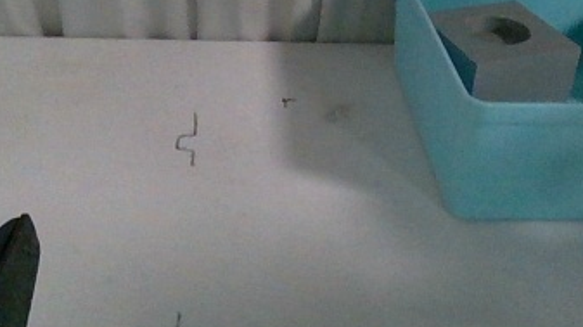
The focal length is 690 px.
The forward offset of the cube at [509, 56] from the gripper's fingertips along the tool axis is 14in.
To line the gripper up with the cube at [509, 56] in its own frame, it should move 7in to the right and 6in down.
